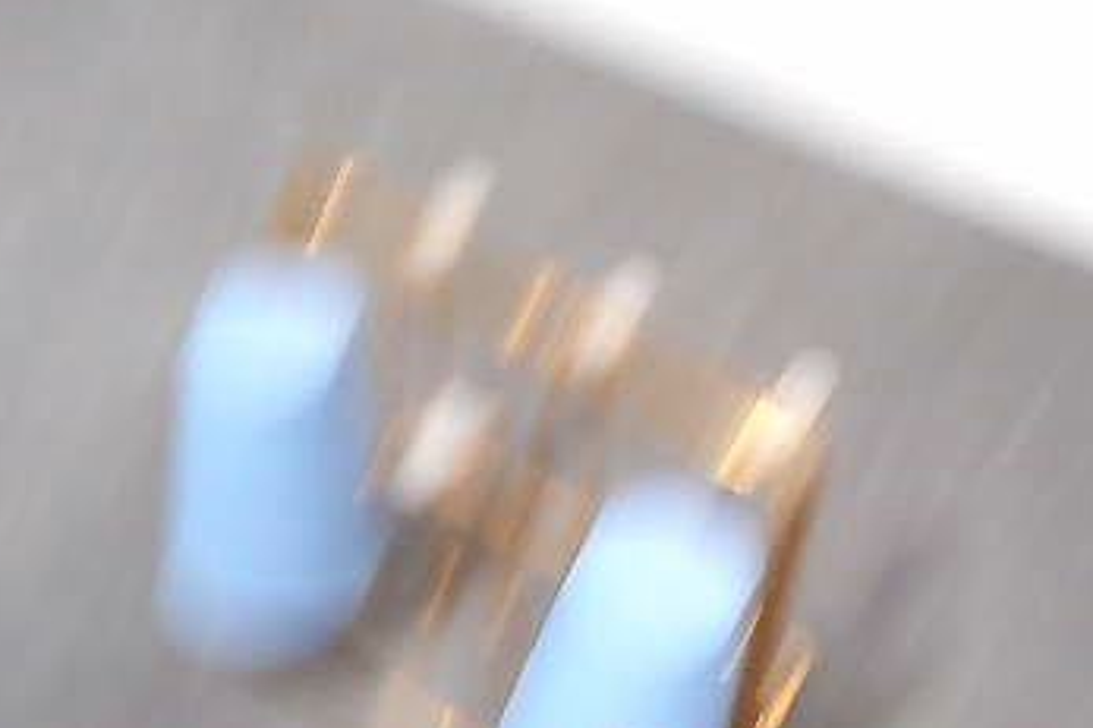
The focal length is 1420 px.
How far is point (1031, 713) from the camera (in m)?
0.597
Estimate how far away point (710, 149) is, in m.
0.843
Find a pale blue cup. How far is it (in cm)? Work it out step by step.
Pixel: (272, 527)
Edge pixels: (172, 451), (366, 465)
Apparent size = sqrt((366 - 172)^2 + (465 - 451)^2) = 195 px
Physical size ≈ 7.0 cm
Depth = focal length * physical size / apparent size = 1420 * 7.0 / 195 = 51.0 cm
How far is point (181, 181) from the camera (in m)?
0.770
